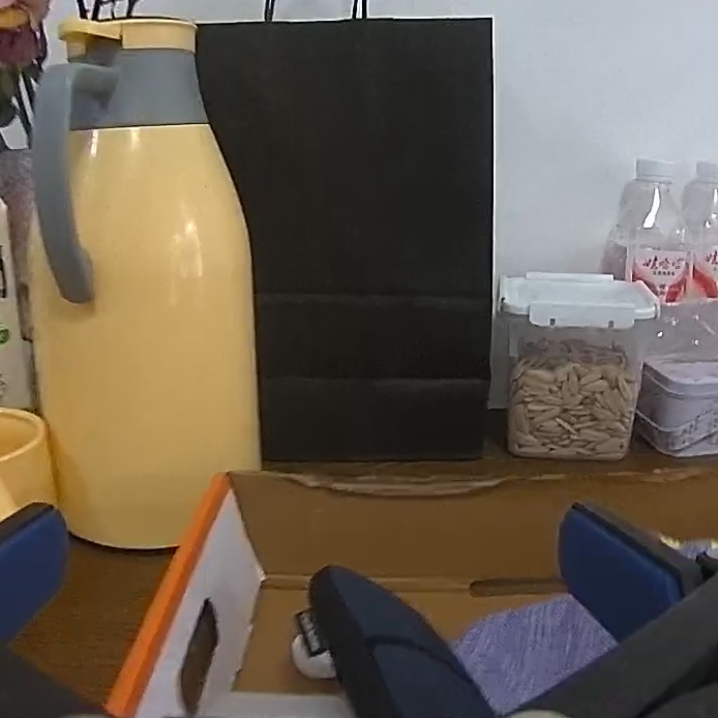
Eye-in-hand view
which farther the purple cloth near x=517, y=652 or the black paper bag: The black paper bag
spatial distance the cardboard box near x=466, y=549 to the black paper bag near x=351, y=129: 300 mm
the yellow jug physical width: 132 mm
